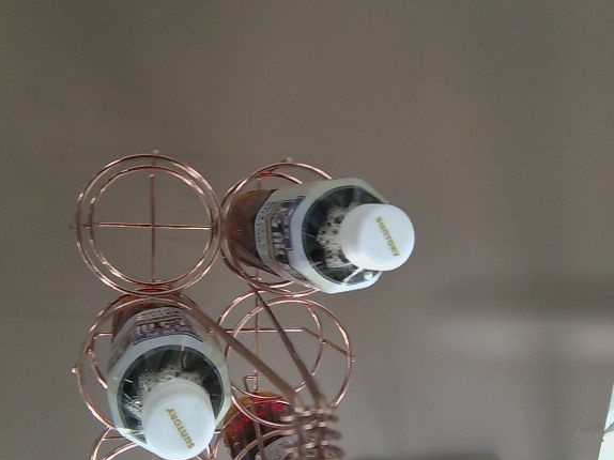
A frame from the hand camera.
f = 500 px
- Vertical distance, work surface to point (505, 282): 0mm
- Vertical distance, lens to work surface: 518mm
